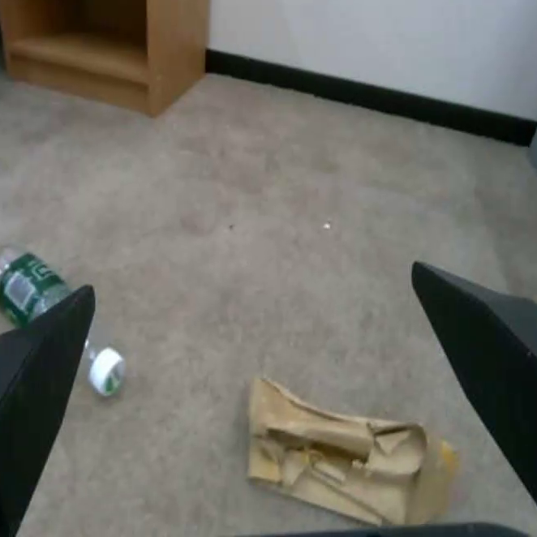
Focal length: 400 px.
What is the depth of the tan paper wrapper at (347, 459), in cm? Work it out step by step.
Actual span ≈ 16.6 cm
Edges: (250, 431), (449, 490)
Span in the image = sqrt((449 - 250)^2 + (490 - 431)^2) = 208 px
Depth = focal length * actual span / span in the image = 400 * 16.6 / 208 = 31.9 cm
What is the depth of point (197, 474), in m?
0.350
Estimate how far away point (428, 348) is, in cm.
47.5
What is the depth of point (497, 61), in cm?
90.7
